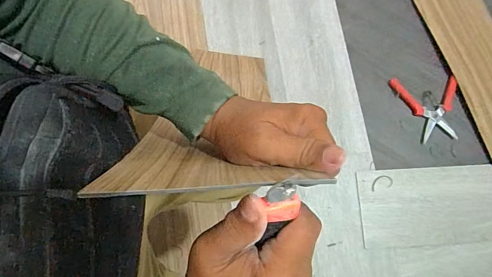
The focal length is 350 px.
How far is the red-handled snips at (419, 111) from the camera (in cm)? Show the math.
Edge pixels: (388, 84), (457, 84)
Physical span ≈ 14.4 cm
Span in pixels = 457 − 388 = 69 px
Depth = focal length × physical span / span in pixels = 350 × 14.4 / 69 = 73.0 cm
